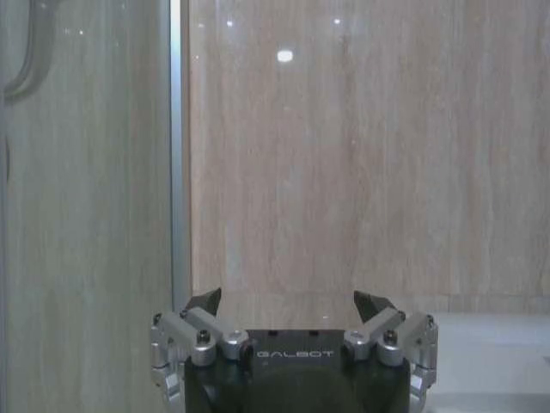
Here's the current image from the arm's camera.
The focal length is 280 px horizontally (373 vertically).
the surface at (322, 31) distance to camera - 0.674 m
